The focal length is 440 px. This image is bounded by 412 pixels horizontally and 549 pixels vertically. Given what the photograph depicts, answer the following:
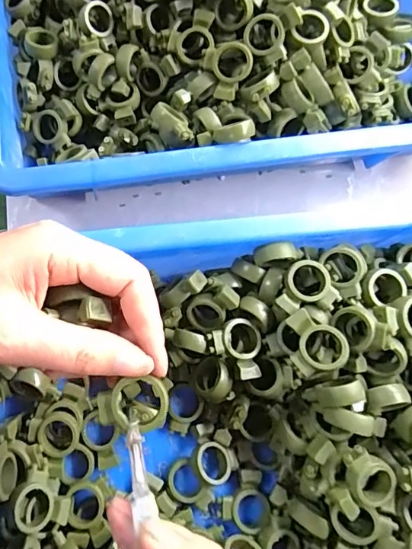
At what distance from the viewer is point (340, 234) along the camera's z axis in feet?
1.01

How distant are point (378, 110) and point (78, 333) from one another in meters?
0.28

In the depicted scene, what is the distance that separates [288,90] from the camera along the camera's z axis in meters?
0.31

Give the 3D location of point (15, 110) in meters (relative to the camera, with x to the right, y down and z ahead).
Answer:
(-0.153, -0.132, 0.311)

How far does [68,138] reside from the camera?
12.49 inches

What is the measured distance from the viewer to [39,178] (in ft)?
0.88

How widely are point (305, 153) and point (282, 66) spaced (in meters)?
0.06

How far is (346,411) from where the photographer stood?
11.52 inches

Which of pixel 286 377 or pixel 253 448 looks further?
pixel 253 448

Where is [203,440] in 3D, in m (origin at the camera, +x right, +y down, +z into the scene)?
(-0.008, 0.109, 0.323)

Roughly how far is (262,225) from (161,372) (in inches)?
4.87

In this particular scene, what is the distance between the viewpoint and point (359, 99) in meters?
0.35

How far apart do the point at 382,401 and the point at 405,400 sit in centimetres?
1.2

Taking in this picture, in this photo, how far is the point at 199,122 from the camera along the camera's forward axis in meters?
0.32

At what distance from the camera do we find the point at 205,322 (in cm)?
32.0

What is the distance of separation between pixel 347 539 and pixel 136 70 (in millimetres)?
340

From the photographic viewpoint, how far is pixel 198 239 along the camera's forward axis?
282 mm

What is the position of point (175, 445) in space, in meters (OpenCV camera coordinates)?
(-0.028, 0.117, 0.332)

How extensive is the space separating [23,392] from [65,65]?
0.25 metres
